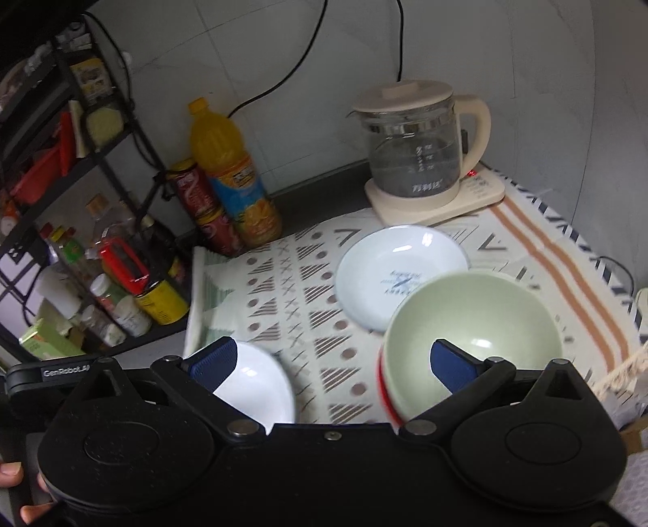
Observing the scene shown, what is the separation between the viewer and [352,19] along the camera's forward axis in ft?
1.22

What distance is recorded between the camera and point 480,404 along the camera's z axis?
0.213ft

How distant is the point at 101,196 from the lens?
0.32 m

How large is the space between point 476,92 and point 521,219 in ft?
1.00

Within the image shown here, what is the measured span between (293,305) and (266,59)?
393mm

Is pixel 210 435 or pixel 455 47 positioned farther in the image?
pixel 455 47

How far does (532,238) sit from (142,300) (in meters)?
0.59

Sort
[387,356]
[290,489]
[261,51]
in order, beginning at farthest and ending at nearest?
[261,51] → [387,356] → [290,489]

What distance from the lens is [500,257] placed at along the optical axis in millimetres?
371

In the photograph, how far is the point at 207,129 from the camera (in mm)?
383

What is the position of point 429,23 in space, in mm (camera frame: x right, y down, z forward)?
(175, -440, 391)

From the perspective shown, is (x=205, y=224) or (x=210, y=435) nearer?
(x=210, y=435)

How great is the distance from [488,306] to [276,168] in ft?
1.43

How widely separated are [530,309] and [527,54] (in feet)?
2.05

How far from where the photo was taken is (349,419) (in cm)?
29.0

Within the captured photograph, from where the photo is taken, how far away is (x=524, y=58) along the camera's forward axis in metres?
0.45

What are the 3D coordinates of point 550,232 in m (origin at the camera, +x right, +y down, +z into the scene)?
(0.330, -0.052, 0.369)

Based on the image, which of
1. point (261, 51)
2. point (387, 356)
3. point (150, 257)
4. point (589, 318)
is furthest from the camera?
point (261, 51)

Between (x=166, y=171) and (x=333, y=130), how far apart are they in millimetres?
306

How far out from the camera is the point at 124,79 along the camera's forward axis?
1.078 ft

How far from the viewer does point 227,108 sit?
17.11 inches

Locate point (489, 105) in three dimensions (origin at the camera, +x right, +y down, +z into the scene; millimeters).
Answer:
(343, -355, 528)

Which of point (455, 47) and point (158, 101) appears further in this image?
point (455, 47)
